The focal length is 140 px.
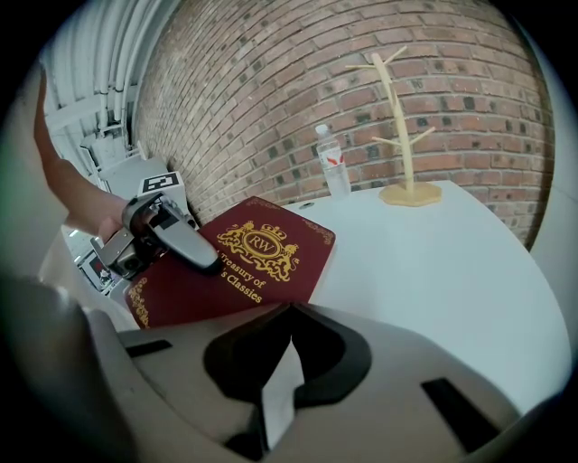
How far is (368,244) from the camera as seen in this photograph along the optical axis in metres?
0.201

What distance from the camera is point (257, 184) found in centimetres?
63.0

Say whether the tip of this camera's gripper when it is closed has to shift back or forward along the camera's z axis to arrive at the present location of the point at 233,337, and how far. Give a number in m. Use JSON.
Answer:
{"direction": "back", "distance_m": 0.052}

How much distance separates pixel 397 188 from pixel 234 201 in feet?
2.611

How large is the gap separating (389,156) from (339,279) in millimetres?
418

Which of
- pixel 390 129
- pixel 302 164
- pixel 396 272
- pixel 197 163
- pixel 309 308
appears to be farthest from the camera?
pixel 197 163

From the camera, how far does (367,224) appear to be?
247 mm

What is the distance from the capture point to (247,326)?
0.065m

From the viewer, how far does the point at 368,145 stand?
0.346 m

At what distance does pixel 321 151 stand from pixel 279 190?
0.925 ft

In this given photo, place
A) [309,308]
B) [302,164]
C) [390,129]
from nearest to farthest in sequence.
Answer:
[309,308] → [390,129] → [302,164]

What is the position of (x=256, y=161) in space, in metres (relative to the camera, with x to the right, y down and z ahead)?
(-0.161, -0.333, 0.558)

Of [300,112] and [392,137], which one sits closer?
[392,137]

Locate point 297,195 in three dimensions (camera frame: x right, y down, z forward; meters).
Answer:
(0.024, -0.170, 0.570)

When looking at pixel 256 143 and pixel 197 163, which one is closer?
pixel 256 143

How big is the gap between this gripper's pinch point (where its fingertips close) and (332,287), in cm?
8.3

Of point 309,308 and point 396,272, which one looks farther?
point 396,272

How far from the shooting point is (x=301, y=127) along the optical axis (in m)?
0.402

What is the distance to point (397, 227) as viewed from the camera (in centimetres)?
20.3

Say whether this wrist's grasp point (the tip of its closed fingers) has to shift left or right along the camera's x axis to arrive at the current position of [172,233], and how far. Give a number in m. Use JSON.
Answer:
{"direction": "left", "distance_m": 0.110}

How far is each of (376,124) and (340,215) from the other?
0.309m

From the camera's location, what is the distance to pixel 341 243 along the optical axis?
23.1 cm

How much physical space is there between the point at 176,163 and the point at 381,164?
137.5 cm

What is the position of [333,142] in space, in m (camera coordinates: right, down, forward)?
(0.116, -0.258, 0.328)

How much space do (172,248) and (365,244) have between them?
251mm

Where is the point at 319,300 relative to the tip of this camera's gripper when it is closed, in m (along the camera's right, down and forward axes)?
(0.040, 0.026, 0.048)

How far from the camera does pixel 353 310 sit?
12.7cm
